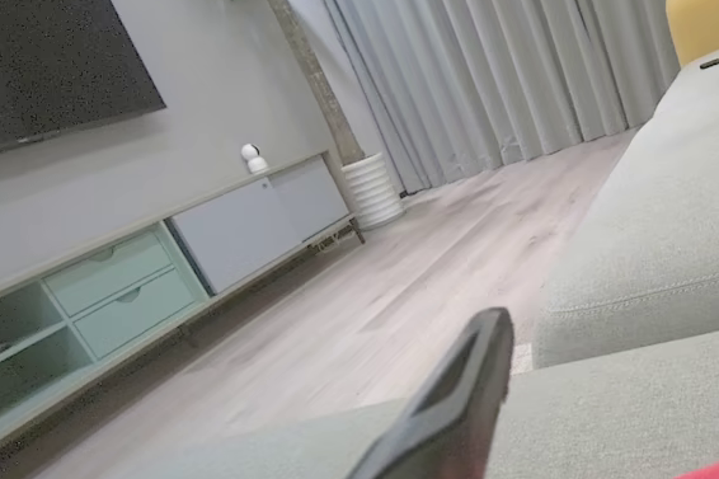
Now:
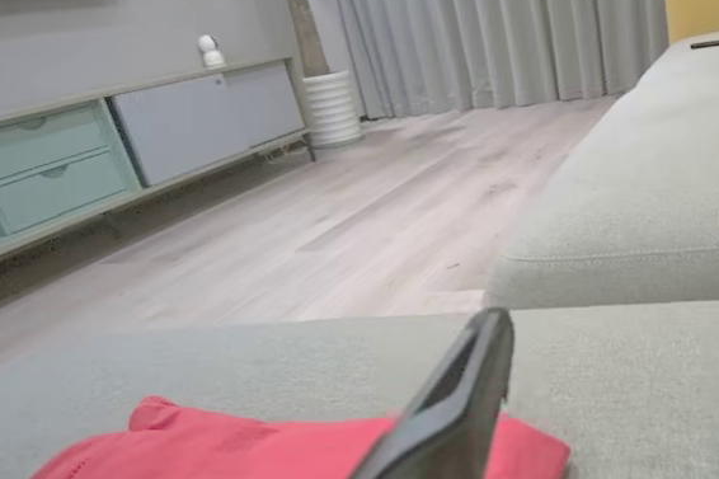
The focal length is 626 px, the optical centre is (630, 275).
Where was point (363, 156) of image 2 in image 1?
[408, 230]
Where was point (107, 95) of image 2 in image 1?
[165, 217]
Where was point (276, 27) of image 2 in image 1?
[309, 124]
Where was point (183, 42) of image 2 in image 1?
[227, 154]
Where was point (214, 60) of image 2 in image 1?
[257, 166]
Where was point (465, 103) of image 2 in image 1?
[495, 162]
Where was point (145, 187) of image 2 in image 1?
[212, 295]
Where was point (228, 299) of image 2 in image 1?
[300, 389]
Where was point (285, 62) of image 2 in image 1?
[322, 156]
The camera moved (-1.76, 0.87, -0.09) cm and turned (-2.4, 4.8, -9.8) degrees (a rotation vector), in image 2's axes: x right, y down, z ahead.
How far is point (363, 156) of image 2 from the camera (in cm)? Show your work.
In image 1: (408, 230)
Lens distortion: small
Without the rotation = (408, 230) rotated by (2.4, -4.8, 9.8) degrees = (360, 158)
Parallax in x = 360 - 363 = -3 px, too small to triangulate
Depth by eye ≈ 303.0 cm
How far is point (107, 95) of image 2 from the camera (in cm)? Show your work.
In image 1: (165, 217)
Lens distortion: too large to triangulate
Depth by eye ≈ 203.6 cm
